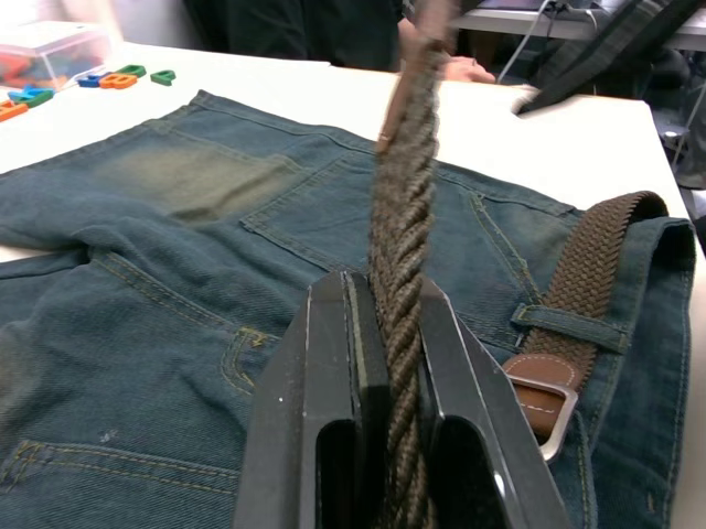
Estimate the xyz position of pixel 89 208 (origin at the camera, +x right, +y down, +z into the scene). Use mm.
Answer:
(-199, -41, 330)

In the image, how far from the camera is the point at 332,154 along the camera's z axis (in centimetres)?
41.8

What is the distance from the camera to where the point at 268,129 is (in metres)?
0.468

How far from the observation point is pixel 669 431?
0.658 feet

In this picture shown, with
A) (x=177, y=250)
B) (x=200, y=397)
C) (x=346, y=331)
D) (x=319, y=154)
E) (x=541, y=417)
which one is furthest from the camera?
(x=319, y=154)

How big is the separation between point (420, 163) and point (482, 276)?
0.231 m

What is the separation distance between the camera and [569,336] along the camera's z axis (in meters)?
0.226

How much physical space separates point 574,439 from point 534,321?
78 millimetres

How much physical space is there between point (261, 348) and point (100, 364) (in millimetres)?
84

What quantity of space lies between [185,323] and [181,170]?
0.203 meters

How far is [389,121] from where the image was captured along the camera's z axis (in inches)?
3.08

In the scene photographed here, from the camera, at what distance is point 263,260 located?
0.286 metres

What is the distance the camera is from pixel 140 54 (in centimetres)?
70.2

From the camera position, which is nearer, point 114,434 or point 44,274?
point 114,434

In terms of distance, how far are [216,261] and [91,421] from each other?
0.377 ft

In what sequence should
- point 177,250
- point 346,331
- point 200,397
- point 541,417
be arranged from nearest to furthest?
point 346,331 < point 541,417 < point 200,397 < point 177,250

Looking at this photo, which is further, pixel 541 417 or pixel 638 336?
pixel 638 336

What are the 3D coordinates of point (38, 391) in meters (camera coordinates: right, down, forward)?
(-0.151, 0.063, 0.207)

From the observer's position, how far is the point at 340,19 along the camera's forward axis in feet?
2.709

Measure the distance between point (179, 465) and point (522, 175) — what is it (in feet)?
1.191

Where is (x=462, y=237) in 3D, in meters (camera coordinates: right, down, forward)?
(0.083, -0.018, 0.318)

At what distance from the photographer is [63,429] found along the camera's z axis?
200mm

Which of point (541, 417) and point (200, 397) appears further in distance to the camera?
point (200, 397)
